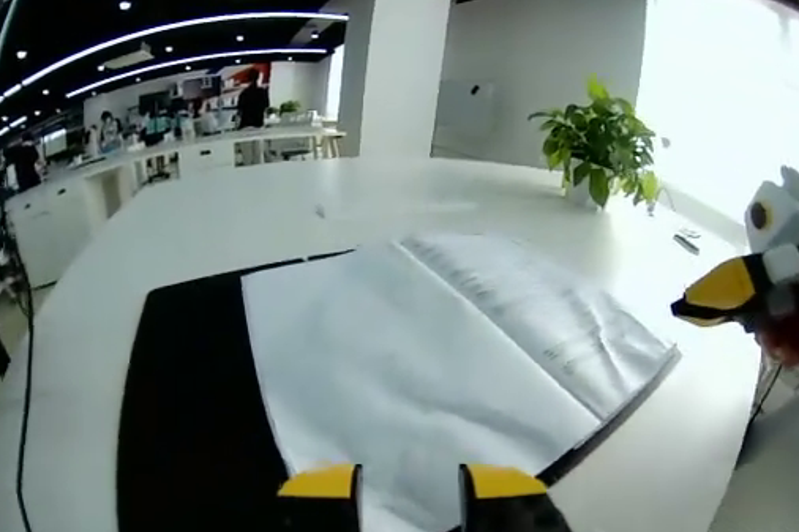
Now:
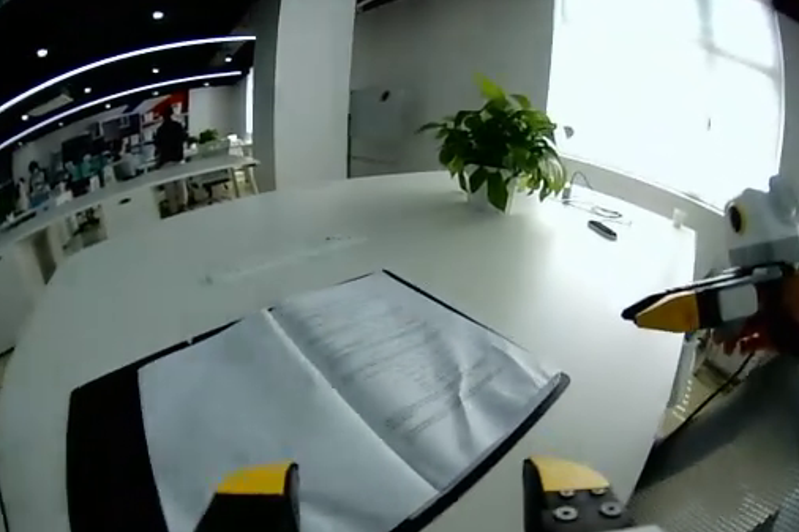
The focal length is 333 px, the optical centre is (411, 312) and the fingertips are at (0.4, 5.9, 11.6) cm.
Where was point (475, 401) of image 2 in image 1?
[615, 350]
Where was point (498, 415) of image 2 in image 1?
[637, 365]
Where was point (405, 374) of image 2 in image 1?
[550, 316]
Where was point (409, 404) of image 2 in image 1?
[560, 342]
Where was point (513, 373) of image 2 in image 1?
[642, 334]
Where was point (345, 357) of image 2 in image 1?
[490, 291]
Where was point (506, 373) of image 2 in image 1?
[635, 333]
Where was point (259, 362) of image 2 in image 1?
[394, 283]
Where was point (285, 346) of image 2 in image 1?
[424, 273]
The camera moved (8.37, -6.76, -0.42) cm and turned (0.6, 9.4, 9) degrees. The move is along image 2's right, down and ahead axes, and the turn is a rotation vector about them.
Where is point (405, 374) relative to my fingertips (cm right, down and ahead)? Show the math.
Same point in image 1: (550, 316)
Lens distortion: too large to triangulate
Estimated depth ≈ 30.5 cm
Right of the camera = (x - centre x) · depth / focal length = (405 - 411) · 30.5 / 333 = -0.5 cm
Down from the camera = (y - centre y) · depth / focal length = (374 - 312) · 30.5 / 333 = 5.7 cm
Offset = (right, down, depth) - fingertips = (-0.5, 5.7, 30.5) - (0.4, 5.9, 11.6) = (-0.9, -0.2, 18.9) cm
Between the fingers? no
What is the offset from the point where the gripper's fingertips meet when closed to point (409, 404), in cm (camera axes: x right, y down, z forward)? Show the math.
Same point in image 1: (560, 342)
Lens distortion: too large to triangulate
Estimated depth ≈ 27.5 cm
Right of the camera ≈ -0.1 cm
Down from the camera ≈ 7.8 cm
Offset = (right, down, depth) - fingertips = (-0.1, 7.8, 27.5) - (0.4, 5.9, 11.6) = (-0.5, 1.9, 15.9) cm
Between the fingers? no
